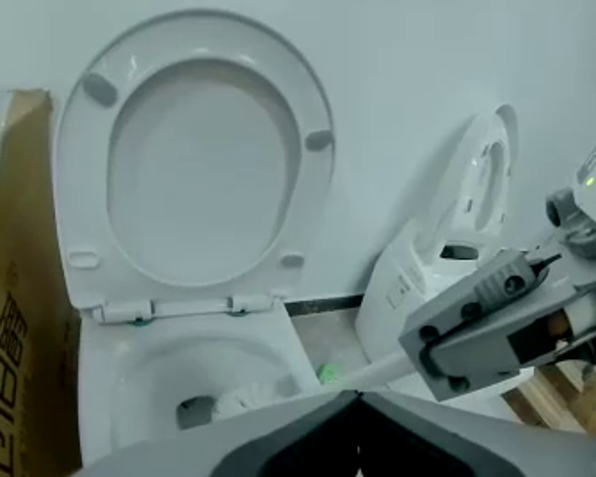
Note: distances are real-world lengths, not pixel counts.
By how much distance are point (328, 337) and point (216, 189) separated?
0.823m

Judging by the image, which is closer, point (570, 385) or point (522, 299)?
point (522, 299)

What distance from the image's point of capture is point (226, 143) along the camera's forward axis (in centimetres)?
33.8

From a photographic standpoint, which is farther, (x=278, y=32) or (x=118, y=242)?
(x=118, y=242)

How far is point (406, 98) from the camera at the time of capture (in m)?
0.628

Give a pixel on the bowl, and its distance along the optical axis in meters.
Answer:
(198, 385), 0.486 meters

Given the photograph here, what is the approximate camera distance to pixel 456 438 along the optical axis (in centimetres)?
5.4

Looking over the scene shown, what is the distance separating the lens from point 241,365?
49.2 centimetres

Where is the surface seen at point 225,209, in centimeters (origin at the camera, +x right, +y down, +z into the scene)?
(-10.3, -4.2, 38.2)

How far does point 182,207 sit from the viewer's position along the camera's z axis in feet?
1.170

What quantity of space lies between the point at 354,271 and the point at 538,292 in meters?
0.899

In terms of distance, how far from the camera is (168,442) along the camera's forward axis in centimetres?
6.7

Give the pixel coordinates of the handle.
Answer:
(358, 372)

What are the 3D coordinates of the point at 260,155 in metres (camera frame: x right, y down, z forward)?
(-0.052, -0.112, 0.364)

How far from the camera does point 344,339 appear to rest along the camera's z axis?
1.026 meters

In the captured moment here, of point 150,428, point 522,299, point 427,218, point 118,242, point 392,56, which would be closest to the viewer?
point 522,299

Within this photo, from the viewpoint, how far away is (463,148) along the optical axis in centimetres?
66.9

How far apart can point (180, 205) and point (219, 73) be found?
16.9cm

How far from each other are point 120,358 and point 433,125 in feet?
2.974
